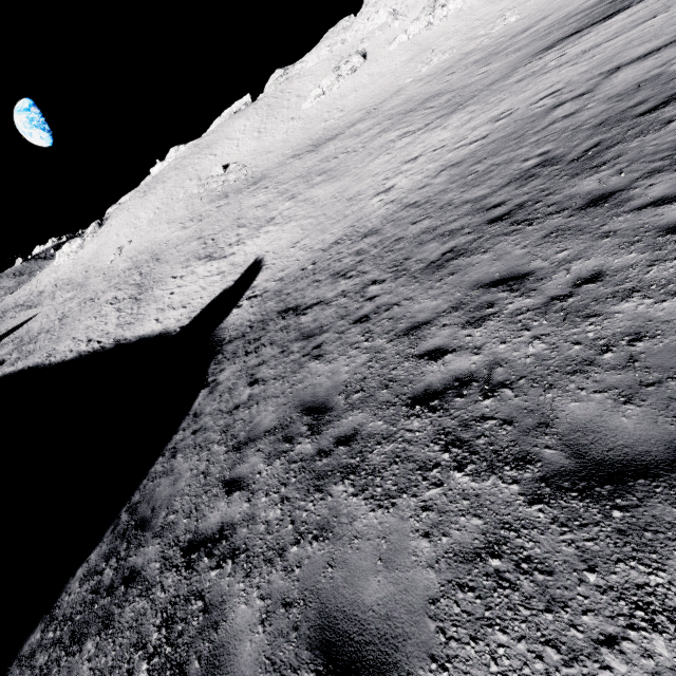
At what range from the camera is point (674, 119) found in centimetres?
695

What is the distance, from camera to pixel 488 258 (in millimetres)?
7043

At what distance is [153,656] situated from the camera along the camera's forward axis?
3.88 m

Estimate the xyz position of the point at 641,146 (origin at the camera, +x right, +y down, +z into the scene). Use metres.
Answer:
(6.19, -3.91, 6.89)

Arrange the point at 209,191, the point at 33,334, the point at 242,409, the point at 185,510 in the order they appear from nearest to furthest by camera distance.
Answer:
the point at 185,510 < the point at 242,409 < the point at 33,334 < the point at 209,191

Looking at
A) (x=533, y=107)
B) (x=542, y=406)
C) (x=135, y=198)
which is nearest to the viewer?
(x=542, y=406)

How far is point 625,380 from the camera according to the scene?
3328 millimetres

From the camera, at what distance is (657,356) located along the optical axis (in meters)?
3.35

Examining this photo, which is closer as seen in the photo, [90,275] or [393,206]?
[393,206]

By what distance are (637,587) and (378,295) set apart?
25.3 feet

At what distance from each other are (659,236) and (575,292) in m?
1.32

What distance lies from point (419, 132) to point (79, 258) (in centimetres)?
6956

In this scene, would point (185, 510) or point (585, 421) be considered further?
point (185, 510)

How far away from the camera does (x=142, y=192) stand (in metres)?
68.0

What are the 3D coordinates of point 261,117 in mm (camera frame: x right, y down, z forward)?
(-13983, -40214, 61719)

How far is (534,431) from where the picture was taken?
3.44 m

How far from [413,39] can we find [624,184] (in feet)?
199

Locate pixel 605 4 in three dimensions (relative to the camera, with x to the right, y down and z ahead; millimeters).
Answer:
(18629, -23185, 23516)

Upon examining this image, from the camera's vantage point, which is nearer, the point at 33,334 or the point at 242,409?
the point at 242,409

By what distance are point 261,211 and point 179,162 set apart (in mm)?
44255

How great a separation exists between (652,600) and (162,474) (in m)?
8.95

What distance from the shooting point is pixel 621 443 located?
2889mm

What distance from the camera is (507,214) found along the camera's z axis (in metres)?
8.18
